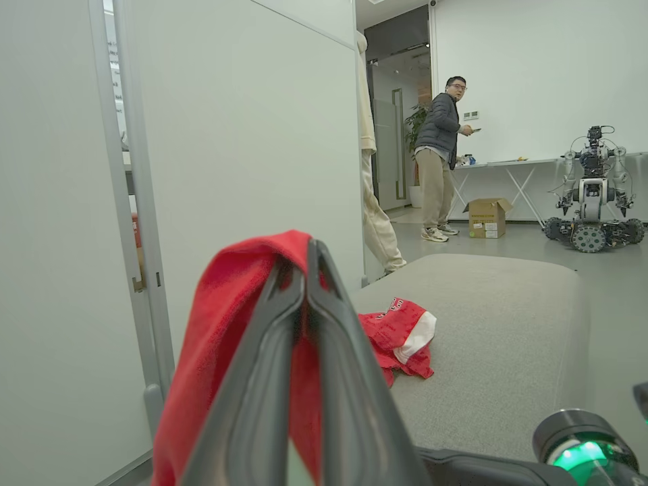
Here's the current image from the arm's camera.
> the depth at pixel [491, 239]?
I'd estimate 3.17 meters.
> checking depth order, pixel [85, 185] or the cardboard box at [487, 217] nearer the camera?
Pretty sure it's pixel [85, 185].
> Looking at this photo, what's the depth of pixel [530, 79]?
3.14 meters.
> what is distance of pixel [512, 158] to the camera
I'd say 3.38 meters.
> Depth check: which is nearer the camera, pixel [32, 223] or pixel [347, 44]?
Pixel [32, 223] is closest.
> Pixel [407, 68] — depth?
4.84 meters or so.
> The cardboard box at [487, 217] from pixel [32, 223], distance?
About 3.35 meters apart.
